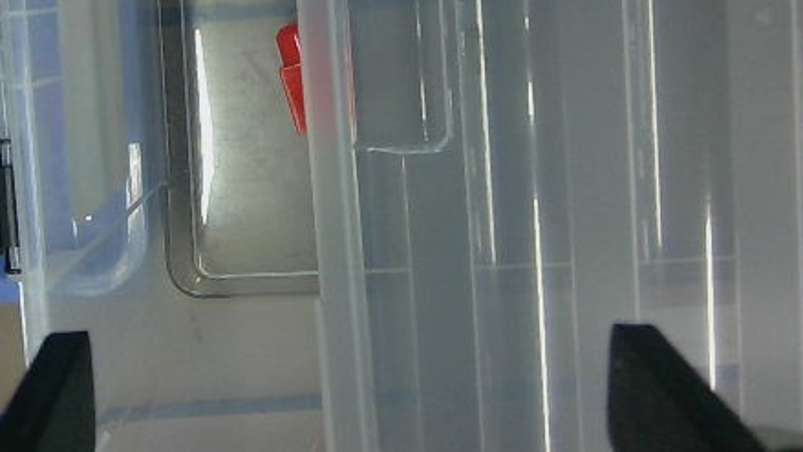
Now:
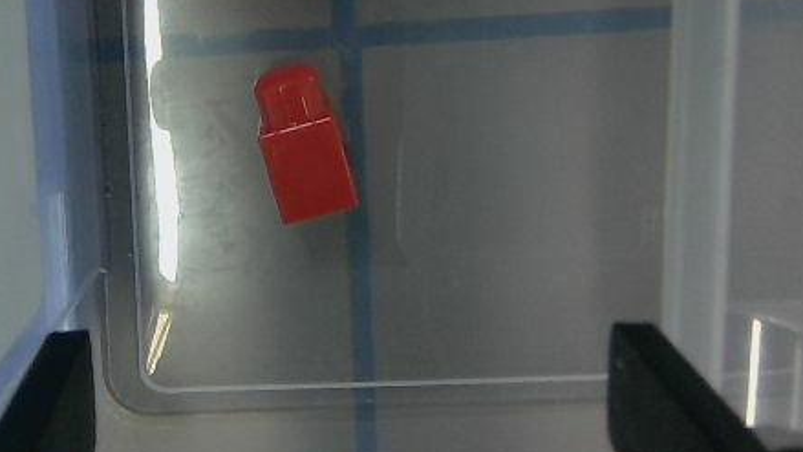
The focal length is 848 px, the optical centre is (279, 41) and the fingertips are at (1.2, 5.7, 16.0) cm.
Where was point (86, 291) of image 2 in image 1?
[155, 194]
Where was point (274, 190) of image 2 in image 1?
[292, 108]
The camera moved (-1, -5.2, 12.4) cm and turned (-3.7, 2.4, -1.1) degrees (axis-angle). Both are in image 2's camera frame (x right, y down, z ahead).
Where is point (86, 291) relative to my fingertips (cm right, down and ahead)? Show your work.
In image 1: (155, 194)
Lens distortion: small
With the camera's turn undone = (155, 194) rotated by (3.7, -2.4, 1.1) degrees = (117, 136)
Disparity in y = 136 - 291 = -155 px
Pixels from centre = 136 - 41 = 95 px
Depth = (focal length * move down - pixels from centre * move ahead) / disparity = (848 * (-5.2) - 95 * 12.4) / (-155) = (-4409.6 - 1178) / (-155) = -5587.6 / (-155) = 36.0 cm
Right of the camera = (x - centre x) * depth / focal length = (86 - 279) * 36.0 / 848 = -8.2 cm
Down from the camera = (y - centre y) * depth / focal length = (291 - 41) * 36.0 / 848 = 10.6 cm
From the fingertips = (right, down, depth) - fingertips = (-8.2, 10.6, 36.0) - (1.2, 5.7, 16.0) = (-9.4, 4.9, 20.0) cm
Would closing now pinch that exact spot? no
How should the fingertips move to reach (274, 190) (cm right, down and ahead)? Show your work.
In image 1: (292, 108)
Lens distortion: small
With the camera's turn undone = (292, 108) rotated by (3.7, -2.4, 1.1) degrees = (256, 53)
Disparity in y = 53 - 190 = -137 px
Pixels from centre = 53 - 41 = 12 px
Depth = (focal length * move down - pixels from centre * move ahead) / disparity = (848 * (-5.2) - 12 * 12.4) / (-137) = (-4409.6 - 148.8) / (-137) = -4558.4 / (-137) = 33.3 cm
Right of the camera = (x - centre x) * depth / focal length = (274 - 279) * 33.3 / 848 = -0.2 cm
Down from the camera = (y - centre y) * depth / focal length = (190 - 41) * 33.3 / 848 = 5.9 cm
From the fingertips = (right, down, depth) - fingertips = (-0.2, 5.9, 33.3) - (1.2, 5.7, 16.0) = (-1.4, 0.2, 17.3) cm
Would closing now pinch that exact spot? no
